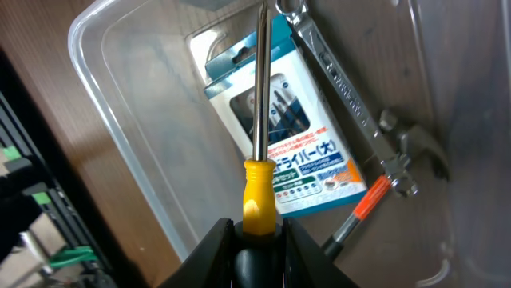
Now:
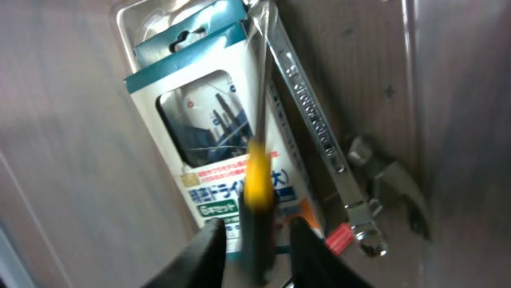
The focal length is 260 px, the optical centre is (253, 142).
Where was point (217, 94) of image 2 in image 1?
[275, 91]
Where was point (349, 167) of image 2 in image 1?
[381, 132]
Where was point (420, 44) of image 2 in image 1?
[426, 33]
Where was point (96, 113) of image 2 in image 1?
[174, 117]
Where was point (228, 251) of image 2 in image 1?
[291, 211]
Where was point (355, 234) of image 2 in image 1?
[391, 181]
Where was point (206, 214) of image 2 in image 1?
[273, 182]
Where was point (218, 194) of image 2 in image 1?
[282, 165]
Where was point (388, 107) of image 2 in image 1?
[406, 83]
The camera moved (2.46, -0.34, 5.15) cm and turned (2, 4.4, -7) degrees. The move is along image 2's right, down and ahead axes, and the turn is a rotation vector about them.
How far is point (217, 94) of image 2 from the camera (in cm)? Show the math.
In image 1: (275, 91)
Lens distortion: small
Without the rotation = (275, 91) rotated by (-2, -4.4, 7) degrees = (260, 102)
Disparity in x = 260 - 217 = 43 px
Pixels from centre = 260 - 253 = 7 px
Depth = (focal length * move right - pixels from centre * move ahead) / disparity = (260 * 2.46 - 7 * 5.15) / 43 = (639.6 - 36.05) / 43 = 603.55 / 43 = 14.0 cm
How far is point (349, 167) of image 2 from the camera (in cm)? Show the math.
In image 1: (381, 132)
Lens distortion: small
Without the rotation = (381, 132) rotated by (-2, -4.4, 7) degrees = (357, 155)
Disparity in y = 155 - 167 = -12 px
Pixels from centre = 155 - 142 = 13 px
Depth = (focal length * move down - pixels from centre * move ahead) / disparity = (260 * (-0.34) - 13 * 5.15) / (-12) = (-88.4 - 66.95) / (-12) = -155.35 / (-12) = 12.9 cm
